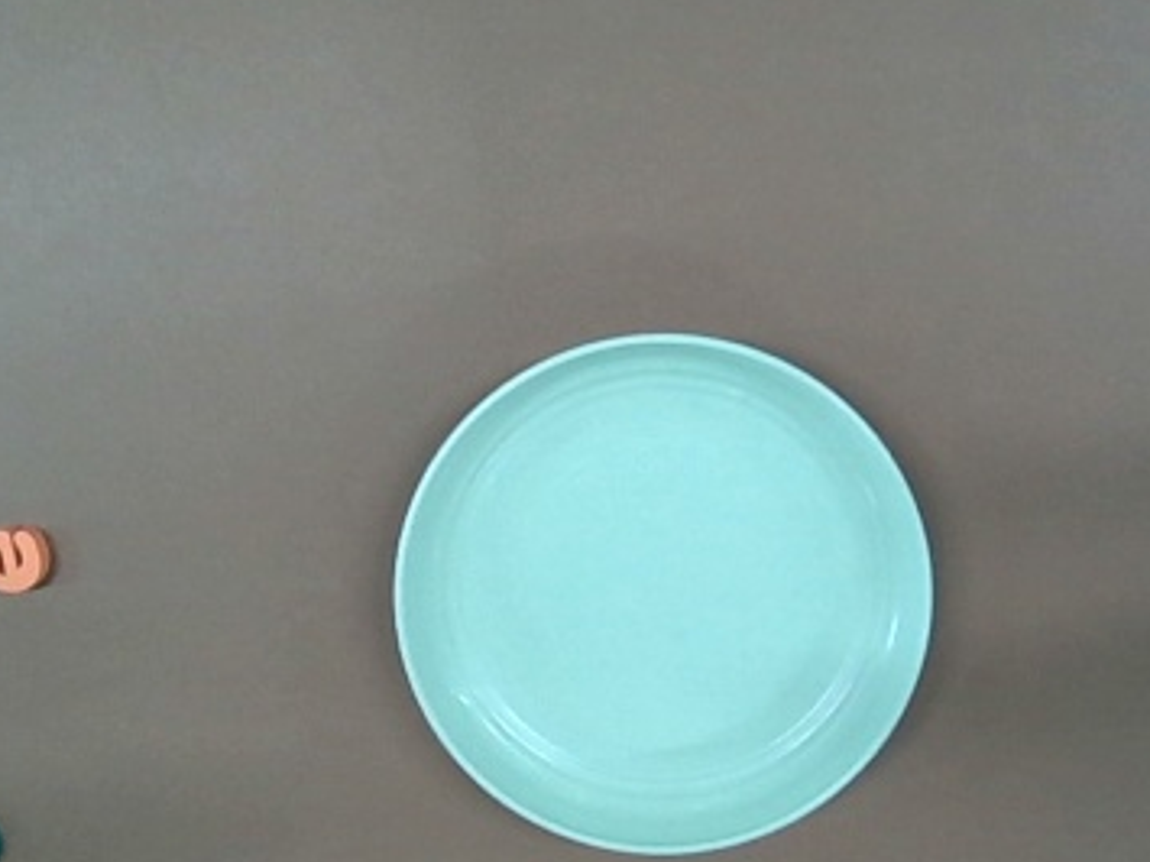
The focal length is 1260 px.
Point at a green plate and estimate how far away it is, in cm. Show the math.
Pixel: (665, 581)
Endpoints: (396, 594), (931, 594)
Apparent size = 931 - 396 = 535 px
Physical size ≈ 19.9 cm
Depth = focal length · physical size / apparent size = 1260 · 19.9 / 535 = 46.9 cm
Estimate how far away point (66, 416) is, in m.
0.479
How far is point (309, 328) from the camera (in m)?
0.471
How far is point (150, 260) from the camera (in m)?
0.467
